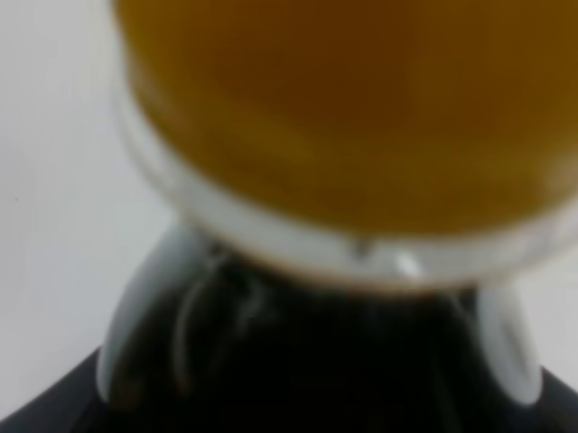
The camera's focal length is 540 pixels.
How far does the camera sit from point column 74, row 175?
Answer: approximately 32.0 centimetres
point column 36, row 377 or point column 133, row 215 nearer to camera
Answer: point column 36, row 377
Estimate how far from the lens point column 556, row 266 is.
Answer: approximately 30.0 centimetres
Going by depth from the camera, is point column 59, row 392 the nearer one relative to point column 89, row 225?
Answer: yep
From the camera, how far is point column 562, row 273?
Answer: approximately 29.7 centimetres
